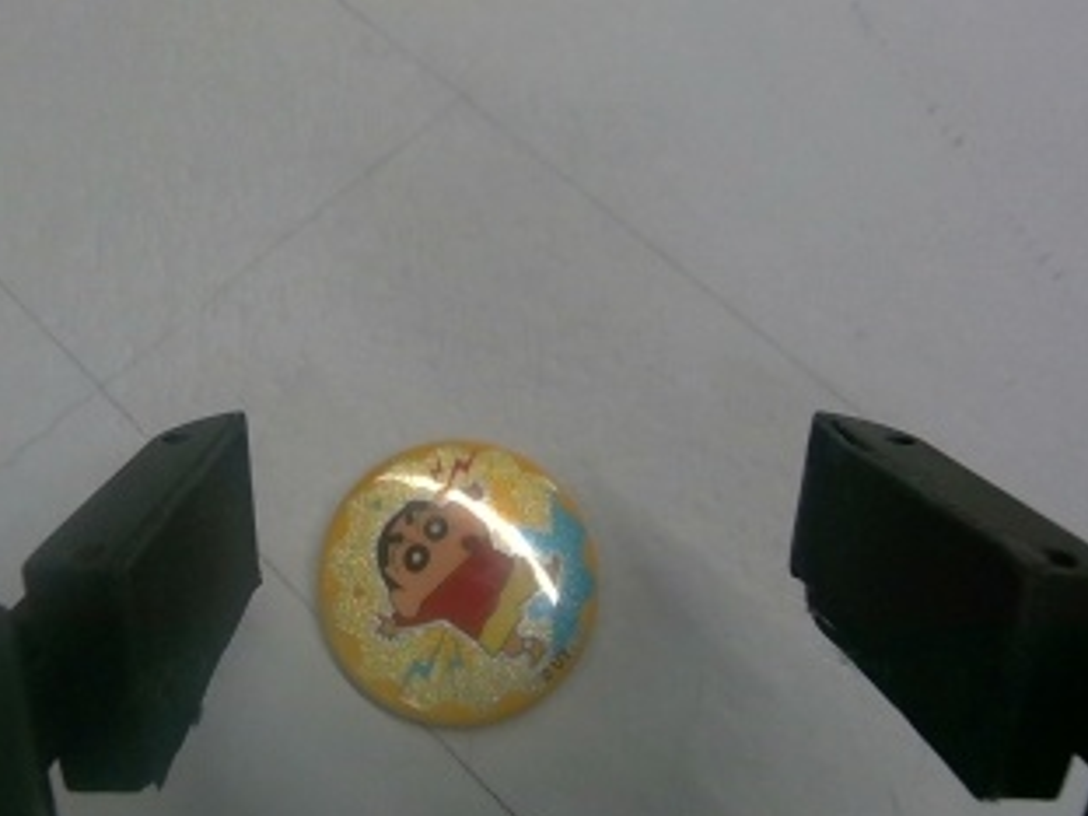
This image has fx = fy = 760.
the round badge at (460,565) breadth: 4.3 cm
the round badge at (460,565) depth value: 12.0 cm
